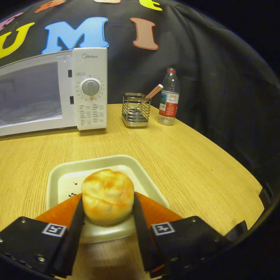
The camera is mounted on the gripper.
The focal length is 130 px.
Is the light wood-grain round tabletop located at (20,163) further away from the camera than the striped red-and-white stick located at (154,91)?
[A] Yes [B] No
[B] No
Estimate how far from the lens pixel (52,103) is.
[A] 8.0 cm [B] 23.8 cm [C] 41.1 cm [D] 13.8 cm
[B] 23.8 cm
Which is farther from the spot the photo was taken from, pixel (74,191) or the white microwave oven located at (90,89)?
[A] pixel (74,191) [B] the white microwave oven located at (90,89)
[B] the white microwave oven located at (90,89)
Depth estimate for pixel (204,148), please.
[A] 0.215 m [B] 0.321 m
[B] 0.321 m
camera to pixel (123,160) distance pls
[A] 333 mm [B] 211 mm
[B] 211 mm
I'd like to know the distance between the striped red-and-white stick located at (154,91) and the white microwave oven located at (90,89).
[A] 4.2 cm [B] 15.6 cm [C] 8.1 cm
[B] 15.6 cm
